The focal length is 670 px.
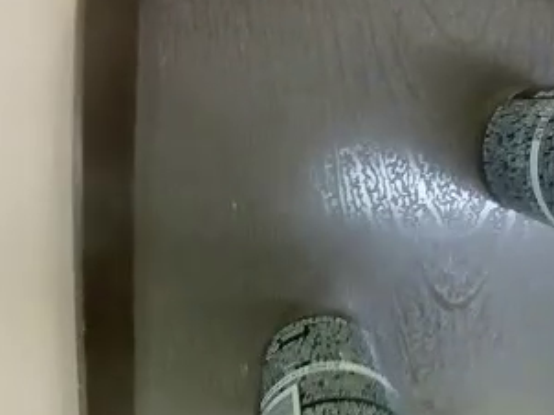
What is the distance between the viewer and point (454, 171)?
26.3cm

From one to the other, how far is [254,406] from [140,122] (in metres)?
0.129

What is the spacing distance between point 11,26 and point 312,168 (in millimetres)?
135

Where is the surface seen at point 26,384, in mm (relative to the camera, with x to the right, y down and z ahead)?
(-111, 78, 274)

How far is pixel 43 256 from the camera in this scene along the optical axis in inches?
10.42

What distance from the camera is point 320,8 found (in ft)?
0.824

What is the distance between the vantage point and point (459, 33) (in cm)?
25.4

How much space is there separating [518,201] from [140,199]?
14.4cm

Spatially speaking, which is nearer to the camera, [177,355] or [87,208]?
[87,208]

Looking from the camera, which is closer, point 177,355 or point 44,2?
point 44,2

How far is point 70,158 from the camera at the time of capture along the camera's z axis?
0.258 m

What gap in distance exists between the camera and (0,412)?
0.276 meters

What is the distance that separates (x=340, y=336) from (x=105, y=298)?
9.1cm

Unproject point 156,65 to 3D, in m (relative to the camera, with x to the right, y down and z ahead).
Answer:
(-0.046, -0.056, 0.252)

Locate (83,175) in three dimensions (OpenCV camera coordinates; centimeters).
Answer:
(-7.0, -1.2, 23.4)

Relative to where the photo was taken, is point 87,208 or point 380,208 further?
point 380,208

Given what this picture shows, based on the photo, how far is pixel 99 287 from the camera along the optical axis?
0.247 m

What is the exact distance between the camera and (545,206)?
201mm

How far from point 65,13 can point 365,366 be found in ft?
0.577

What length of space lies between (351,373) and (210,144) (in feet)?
0.346

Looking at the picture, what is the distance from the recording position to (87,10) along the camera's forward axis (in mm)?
224
